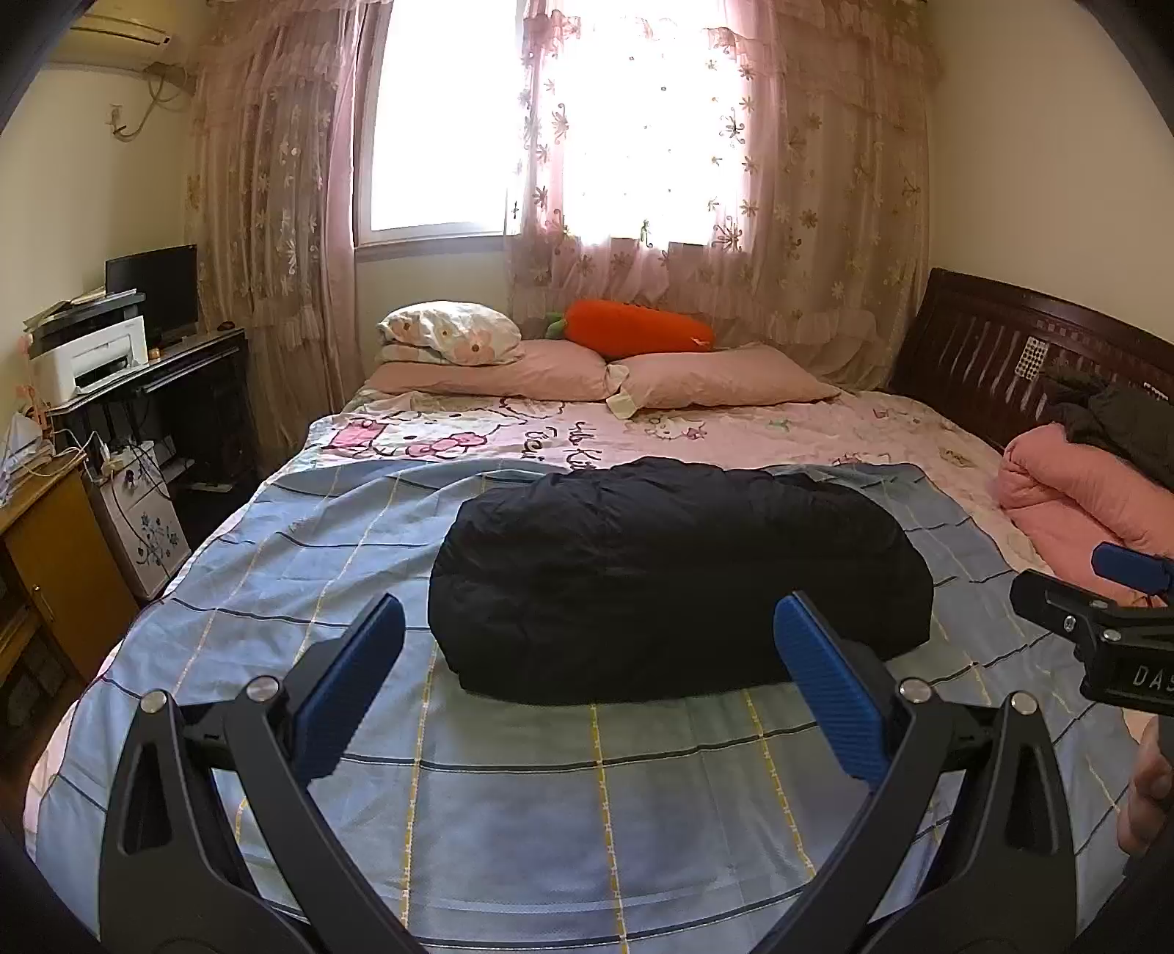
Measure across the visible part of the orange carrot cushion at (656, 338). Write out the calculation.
Physical size ≈ 48.1 cm
Opposite edges: (562, 323), (712, 347)
Size in the image = √((712 - 562)² + (347 - 323)²) = 152 px
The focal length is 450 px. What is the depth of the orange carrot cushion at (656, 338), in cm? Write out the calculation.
Depth = focal length × physical size / size in the image = 450 × 48.1 / 152 = 142.4 cm
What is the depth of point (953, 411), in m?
1.233
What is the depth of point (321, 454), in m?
0.823
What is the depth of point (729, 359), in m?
1.257
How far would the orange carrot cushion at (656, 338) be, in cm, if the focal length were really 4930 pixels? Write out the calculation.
Depth = focal length × physical size / size in the image = 4930 × 48.1 / 152 = 1560.1 cm
